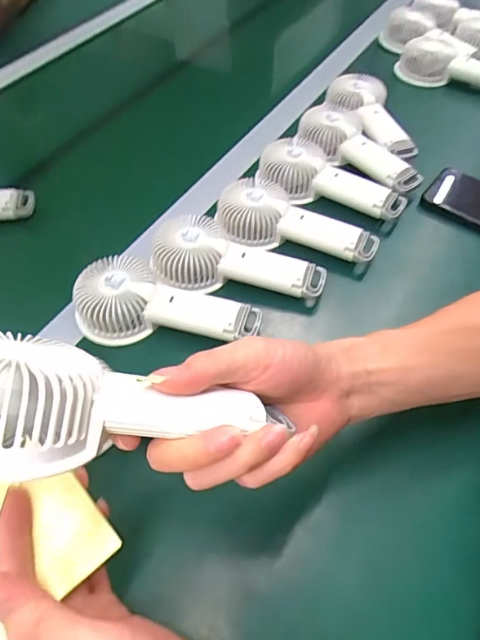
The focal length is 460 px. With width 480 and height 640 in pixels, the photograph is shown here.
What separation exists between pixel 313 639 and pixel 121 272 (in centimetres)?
33.4

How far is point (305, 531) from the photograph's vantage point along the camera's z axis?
13.97 inches

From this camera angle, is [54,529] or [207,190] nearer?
[54,529]

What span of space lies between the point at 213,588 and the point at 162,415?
194mm

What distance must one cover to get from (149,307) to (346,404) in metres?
0.213

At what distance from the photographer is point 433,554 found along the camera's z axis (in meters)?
0.337

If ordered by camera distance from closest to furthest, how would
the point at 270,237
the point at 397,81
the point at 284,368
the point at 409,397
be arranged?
the point at 284,368, the point at 409,397, the point at 270,237, the point at 397,81

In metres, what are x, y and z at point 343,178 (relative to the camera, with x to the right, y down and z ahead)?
(0.119, -0.164, 0.528)

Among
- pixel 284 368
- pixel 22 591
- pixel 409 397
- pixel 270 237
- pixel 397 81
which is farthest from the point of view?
pixel 397 81

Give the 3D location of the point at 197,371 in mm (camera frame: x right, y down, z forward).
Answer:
(-21, 25, 222)

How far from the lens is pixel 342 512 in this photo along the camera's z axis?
0.358 metres

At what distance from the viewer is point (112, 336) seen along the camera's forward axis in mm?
432

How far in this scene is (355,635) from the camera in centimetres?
31.7

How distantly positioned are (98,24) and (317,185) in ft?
3.383

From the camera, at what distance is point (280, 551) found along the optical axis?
0.349m

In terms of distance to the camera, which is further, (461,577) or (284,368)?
(461,577)

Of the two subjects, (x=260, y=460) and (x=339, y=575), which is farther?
(x=339, y=575)

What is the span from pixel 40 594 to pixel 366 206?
471mm

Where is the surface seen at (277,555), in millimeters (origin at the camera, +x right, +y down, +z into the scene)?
(28, 179, 347)

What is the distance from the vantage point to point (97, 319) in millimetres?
418

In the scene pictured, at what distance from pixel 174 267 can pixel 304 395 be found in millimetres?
236

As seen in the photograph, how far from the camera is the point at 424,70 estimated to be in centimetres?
72.3

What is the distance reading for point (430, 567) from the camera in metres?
0.334
